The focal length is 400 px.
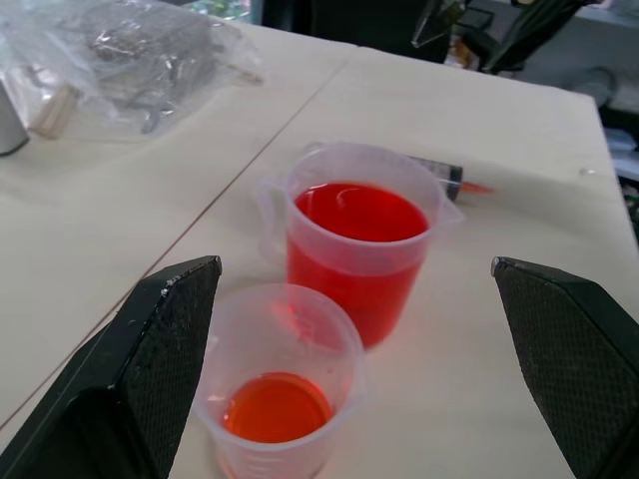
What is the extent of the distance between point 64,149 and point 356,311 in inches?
13.58

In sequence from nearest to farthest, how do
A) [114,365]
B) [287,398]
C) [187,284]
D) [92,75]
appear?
[114,365]
[187,284]
[287,398]
[92,75]

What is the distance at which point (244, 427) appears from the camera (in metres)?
0.193

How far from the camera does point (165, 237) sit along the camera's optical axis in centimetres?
30.9

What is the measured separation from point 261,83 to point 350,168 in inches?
13.16

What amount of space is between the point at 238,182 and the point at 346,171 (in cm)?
14.8

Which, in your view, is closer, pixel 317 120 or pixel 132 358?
pixel 132 358

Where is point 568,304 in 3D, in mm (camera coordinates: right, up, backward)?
(45, -12, -71)

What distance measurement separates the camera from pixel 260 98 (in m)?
0.496

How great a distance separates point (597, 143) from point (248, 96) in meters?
0.449

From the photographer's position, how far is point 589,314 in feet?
0.219

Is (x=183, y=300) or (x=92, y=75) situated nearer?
(x=183, y=300)

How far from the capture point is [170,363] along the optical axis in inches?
2.73

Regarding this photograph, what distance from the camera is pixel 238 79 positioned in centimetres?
51.6

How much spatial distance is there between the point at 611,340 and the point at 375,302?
0.531ft

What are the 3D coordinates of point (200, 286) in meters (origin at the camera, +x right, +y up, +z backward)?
(-0.026, -0.010, -0.085)

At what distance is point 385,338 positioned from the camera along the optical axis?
0.248m

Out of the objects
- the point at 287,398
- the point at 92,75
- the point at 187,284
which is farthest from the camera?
the point at 92,75

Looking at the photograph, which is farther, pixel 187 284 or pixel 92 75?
pixel 92 75

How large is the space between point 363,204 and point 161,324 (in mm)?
199

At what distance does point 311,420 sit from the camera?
20.2 centimetres

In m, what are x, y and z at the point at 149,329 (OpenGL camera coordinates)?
(-0.027, -0.014, -0.063)

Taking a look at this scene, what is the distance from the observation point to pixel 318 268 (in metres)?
0.208
